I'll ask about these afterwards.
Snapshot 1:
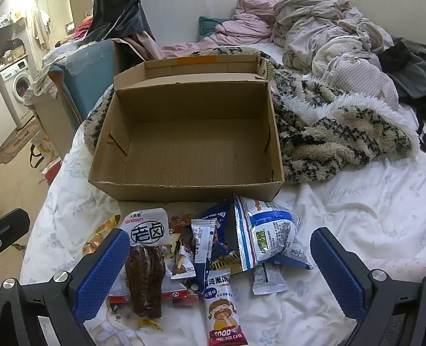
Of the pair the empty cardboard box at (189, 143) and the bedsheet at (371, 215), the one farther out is the empty cardboard box.
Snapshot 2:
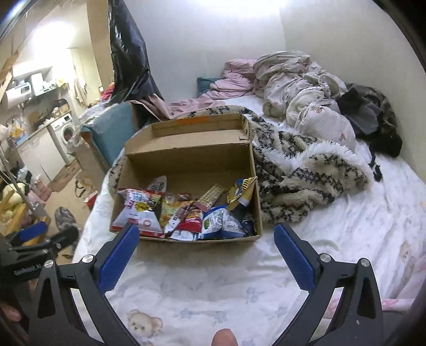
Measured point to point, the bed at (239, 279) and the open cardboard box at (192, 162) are 27.0 cm apart.
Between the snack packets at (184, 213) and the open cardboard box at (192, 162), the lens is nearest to the snack packets.
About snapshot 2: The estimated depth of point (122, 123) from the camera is 76.6 cm.
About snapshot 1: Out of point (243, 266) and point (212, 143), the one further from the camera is point (212, 143).
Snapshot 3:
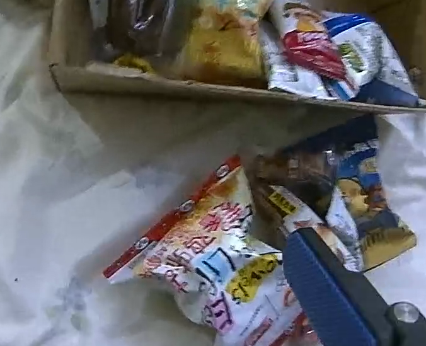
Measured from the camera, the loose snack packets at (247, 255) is 18.8 cm away.
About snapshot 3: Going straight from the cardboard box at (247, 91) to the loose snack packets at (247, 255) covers 7.8 cm.
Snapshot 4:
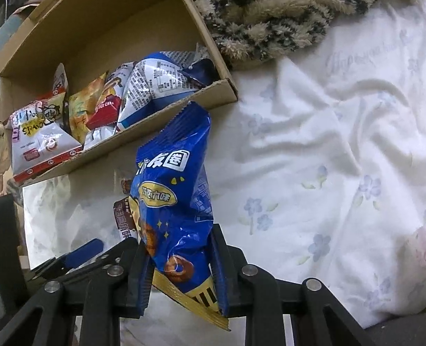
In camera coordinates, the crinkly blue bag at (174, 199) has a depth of 9.4 cm.
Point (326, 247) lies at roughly 15.1 cm from the camera.
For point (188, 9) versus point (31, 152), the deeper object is point (31, 152).
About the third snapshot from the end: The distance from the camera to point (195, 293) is 23.9 cm.
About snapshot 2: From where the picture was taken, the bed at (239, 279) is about 24.8 cm away.
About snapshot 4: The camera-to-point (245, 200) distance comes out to 18.7 cm.
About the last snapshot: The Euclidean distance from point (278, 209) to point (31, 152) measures 27.2 cm.
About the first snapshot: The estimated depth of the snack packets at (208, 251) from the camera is 24.8 cm.
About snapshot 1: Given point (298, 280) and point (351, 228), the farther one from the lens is point (351, 228).
